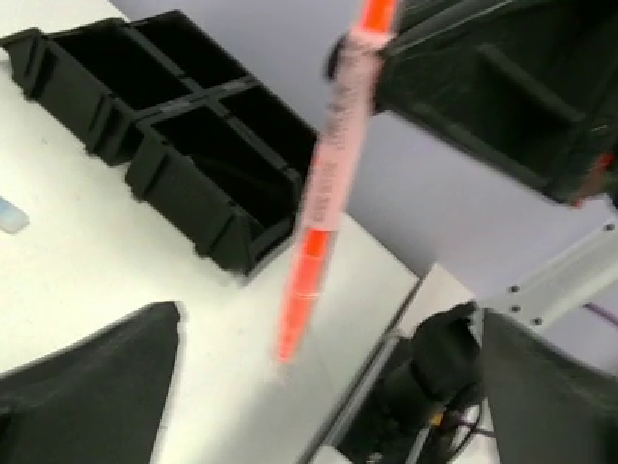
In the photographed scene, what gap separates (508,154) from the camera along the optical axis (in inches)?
6.74

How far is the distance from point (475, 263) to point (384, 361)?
0.267 meters

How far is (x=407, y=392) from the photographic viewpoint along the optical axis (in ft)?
1.897

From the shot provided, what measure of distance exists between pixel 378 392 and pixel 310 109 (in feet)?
1.394

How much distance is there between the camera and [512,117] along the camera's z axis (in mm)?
170

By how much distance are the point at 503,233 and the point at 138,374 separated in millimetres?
739

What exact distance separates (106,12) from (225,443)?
2.075 ft

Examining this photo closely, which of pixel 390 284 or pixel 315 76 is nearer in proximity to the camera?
pixel 390 284

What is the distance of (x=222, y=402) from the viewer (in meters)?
0.522

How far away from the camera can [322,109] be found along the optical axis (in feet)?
2.770

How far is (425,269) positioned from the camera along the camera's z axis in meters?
0.870

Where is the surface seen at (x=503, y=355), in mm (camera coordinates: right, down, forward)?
(42, 26, 123)

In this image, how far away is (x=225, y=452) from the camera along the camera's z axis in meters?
0.491

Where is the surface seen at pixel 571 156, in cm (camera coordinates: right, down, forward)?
(8.0, -2.3, 17.5)

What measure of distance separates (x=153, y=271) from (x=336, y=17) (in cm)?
42.1

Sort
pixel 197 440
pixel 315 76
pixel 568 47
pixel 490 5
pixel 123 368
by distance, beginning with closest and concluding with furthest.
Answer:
pixel 123 368 → pixel 490 5 → pixel 568 47 → pixel 197 440 → pixel 315 76

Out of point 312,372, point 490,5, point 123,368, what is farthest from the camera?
point 312,372

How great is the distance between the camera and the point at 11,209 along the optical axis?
1.745 feet

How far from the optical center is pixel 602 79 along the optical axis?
0.170 metres

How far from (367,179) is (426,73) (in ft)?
2.359

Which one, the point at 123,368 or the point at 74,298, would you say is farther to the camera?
the point at 74,298

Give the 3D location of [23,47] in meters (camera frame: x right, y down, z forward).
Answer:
(-0.286, -0.185, 0.620)

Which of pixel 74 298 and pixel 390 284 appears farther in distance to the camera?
pixel 390 284
